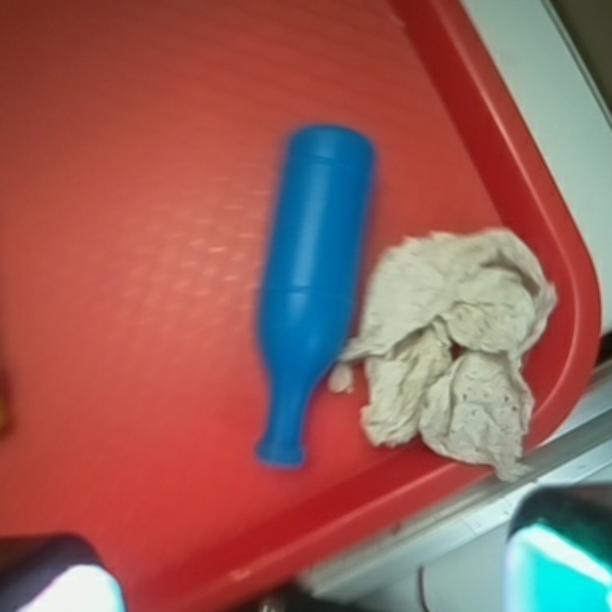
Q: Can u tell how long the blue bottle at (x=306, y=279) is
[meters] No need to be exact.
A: about 0.11 meters
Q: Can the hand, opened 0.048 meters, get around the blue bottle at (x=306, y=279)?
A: yes
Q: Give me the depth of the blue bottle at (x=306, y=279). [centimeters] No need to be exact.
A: about 16 centimeters
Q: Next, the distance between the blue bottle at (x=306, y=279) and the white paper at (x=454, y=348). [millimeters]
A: about 53 millimeters
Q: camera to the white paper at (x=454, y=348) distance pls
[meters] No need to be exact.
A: about 0.17 meters
